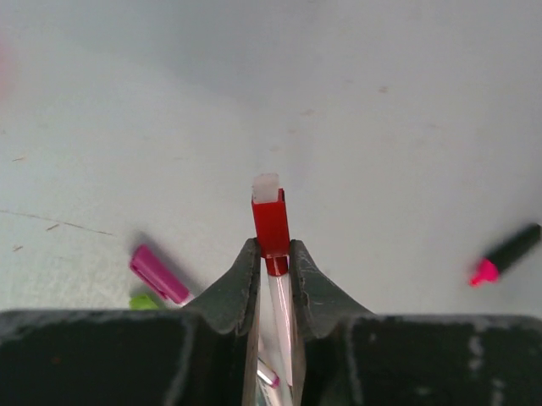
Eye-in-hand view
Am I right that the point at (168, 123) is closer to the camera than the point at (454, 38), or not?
yes
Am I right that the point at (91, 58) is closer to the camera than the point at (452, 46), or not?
yes
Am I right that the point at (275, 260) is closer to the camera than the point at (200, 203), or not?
yes
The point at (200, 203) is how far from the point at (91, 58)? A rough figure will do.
approx. 9 cm
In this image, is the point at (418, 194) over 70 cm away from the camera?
no
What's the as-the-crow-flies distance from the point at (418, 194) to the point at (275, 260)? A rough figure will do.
approx. 19 cm
